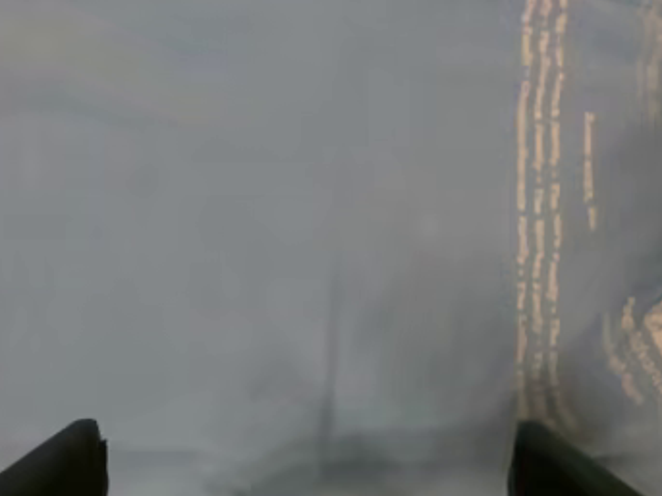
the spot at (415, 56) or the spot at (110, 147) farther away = The spot at (415, 56).
